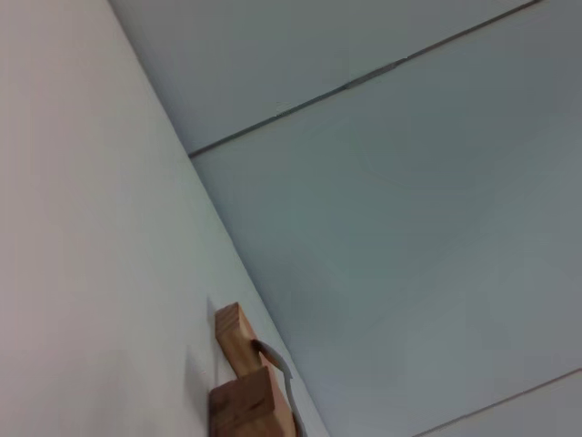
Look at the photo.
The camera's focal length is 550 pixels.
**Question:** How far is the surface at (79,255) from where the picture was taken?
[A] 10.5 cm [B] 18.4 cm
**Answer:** B

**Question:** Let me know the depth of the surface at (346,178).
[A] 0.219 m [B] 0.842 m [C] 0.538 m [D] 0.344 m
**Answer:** C

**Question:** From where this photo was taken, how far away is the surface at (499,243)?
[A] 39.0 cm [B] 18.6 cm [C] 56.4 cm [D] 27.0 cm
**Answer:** C

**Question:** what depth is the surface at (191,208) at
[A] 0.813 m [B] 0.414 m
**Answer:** B

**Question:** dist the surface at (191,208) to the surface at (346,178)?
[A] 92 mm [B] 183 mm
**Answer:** B

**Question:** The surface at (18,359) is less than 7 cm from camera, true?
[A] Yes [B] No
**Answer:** B

